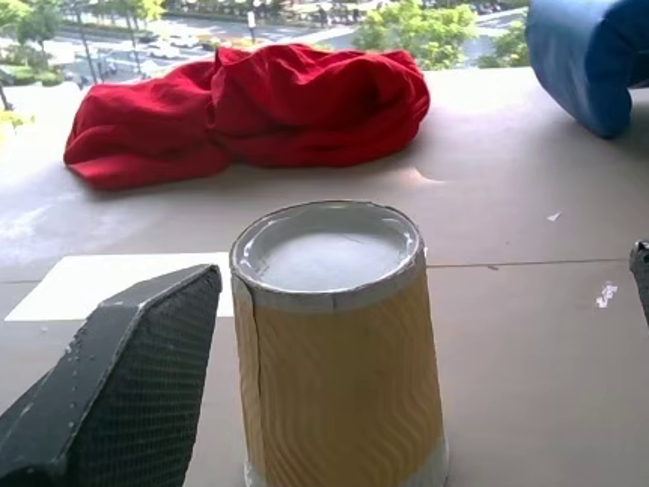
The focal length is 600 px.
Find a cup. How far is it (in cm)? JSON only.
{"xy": [339, 371], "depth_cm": 14.9}
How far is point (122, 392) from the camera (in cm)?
6.6
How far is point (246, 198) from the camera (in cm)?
40.8
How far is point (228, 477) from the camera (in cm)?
19.7
